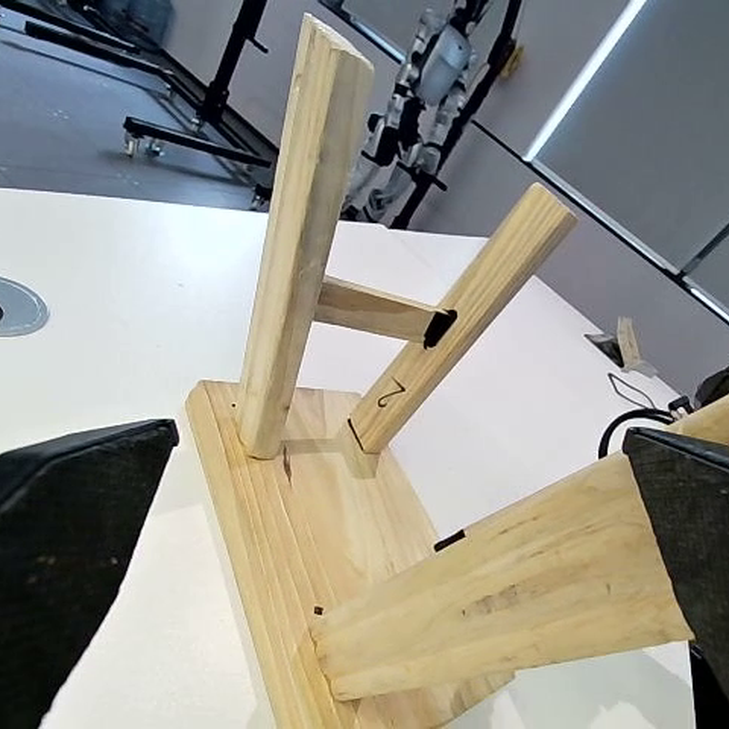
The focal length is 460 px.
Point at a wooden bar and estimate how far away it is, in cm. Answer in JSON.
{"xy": [331, 75], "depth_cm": 16.3}
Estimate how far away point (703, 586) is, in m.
0.074
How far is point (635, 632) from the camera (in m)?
0.126
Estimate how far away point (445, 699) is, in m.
0.237
